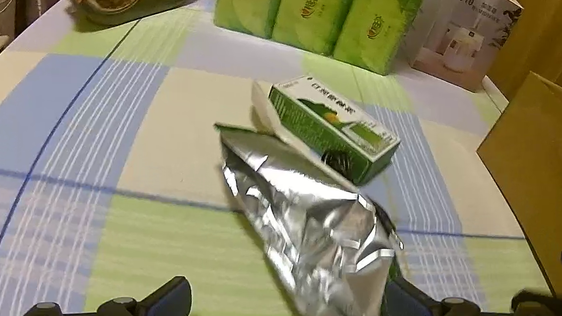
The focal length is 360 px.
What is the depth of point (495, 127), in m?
0.372
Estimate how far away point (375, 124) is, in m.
0.313
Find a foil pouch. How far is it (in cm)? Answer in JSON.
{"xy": [326, 244], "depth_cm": 20.7}
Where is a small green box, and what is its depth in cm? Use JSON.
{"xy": [326, 121], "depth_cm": 29.3}
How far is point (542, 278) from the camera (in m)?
0.293
